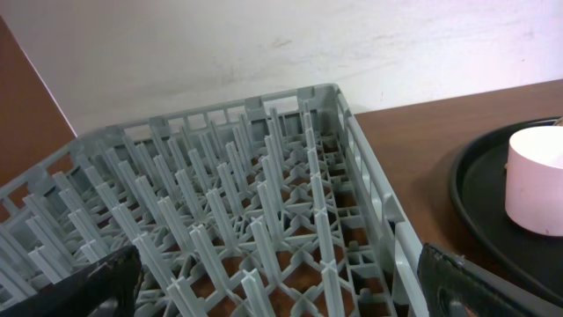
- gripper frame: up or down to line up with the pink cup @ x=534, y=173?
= down
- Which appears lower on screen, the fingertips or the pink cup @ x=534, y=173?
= The fingertips.
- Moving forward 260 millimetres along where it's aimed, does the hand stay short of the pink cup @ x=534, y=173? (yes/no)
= No.
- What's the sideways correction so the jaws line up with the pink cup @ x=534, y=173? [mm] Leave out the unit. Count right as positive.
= +216
